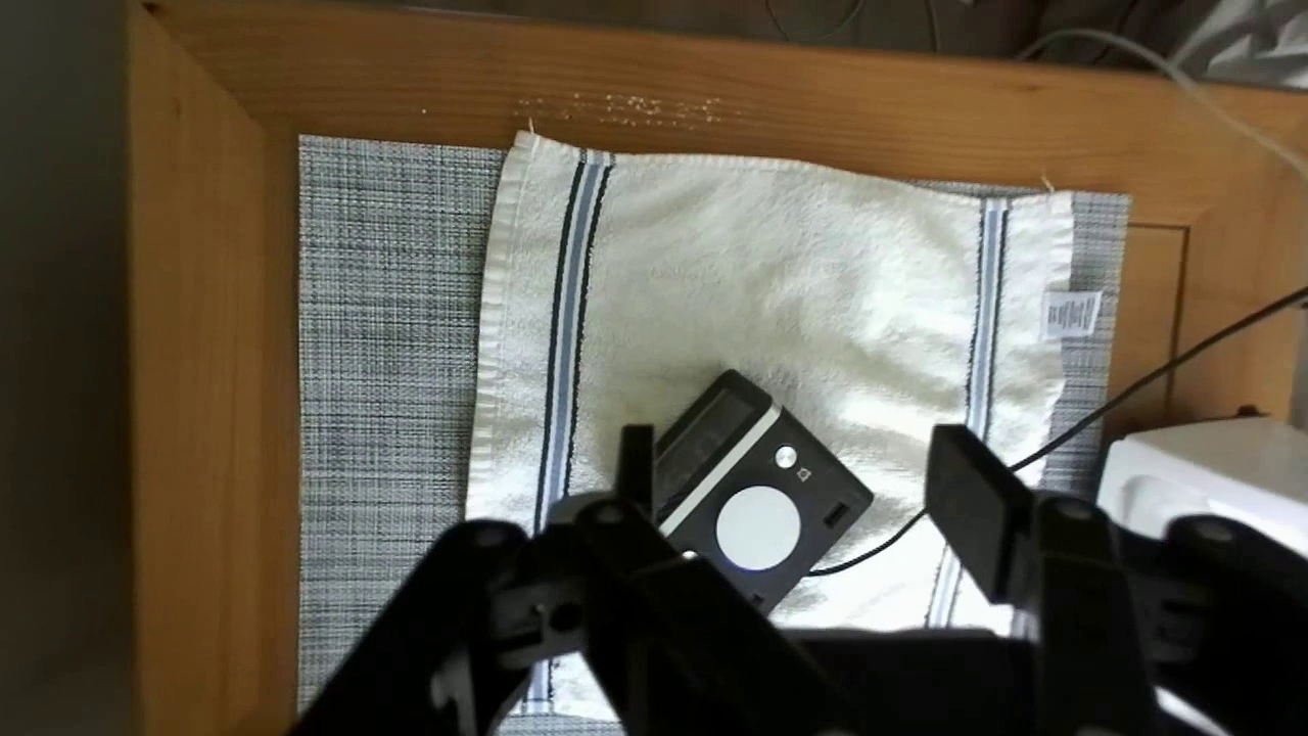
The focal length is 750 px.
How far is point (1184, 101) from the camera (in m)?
0.417
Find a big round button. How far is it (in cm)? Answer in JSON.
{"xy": [760, 514], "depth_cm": 35.0}
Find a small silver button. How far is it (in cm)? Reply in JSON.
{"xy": [788, 456], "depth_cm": 34.9}
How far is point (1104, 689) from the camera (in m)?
0.075
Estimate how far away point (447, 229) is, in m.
0.383
